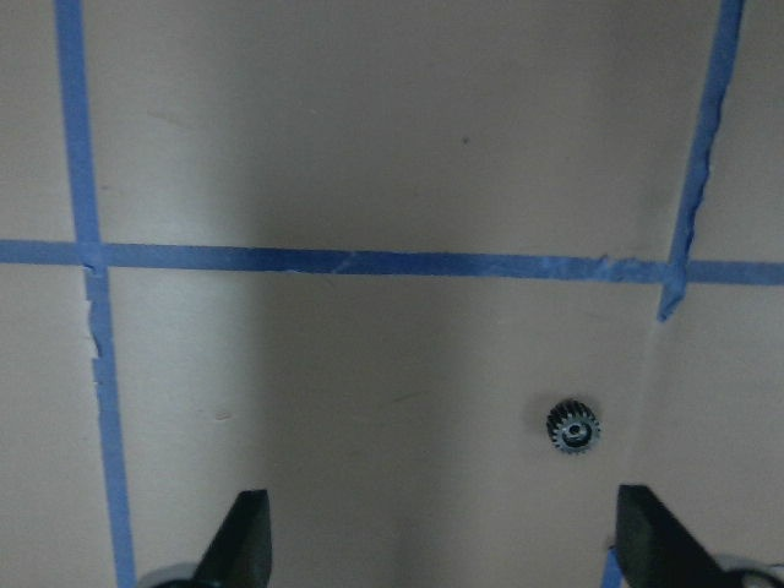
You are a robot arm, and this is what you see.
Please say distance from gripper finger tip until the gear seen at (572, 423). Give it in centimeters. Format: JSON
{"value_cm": 11.1}
